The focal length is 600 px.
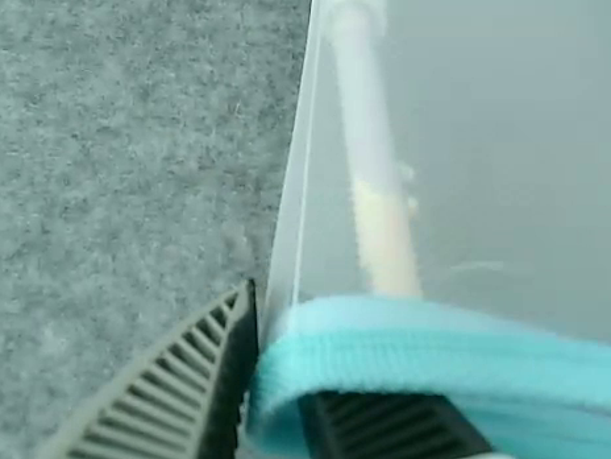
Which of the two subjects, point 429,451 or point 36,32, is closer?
point 429,451

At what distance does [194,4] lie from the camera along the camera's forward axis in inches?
7.93

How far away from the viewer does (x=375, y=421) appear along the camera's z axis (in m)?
0.083

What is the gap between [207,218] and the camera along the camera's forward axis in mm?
179

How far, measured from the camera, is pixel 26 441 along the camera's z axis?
0.157 m

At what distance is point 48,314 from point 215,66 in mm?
91

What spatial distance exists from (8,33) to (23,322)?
0.302ft

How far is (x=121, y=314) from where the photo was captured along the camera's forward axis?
168mm

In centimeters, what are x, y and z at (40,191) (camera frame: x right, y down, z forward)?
(-7.7, -1.1, 17.5)

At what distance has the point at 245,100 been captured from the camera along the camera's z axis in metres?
0.192

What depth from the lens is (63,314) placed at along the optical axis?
0.547 ft

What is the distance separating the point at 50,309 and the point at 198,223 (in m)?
0.046

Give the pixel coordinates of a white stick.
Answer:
(366,162)

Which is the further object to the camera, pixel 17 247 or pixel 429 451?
pixel 17 247

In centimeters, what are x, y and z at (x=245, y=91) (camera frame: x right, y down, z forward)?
(-1.9, -4.5, 19.4)

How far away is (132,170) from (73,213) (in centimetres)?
2.1

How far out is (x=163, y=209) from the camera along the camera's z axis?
0.178 meters
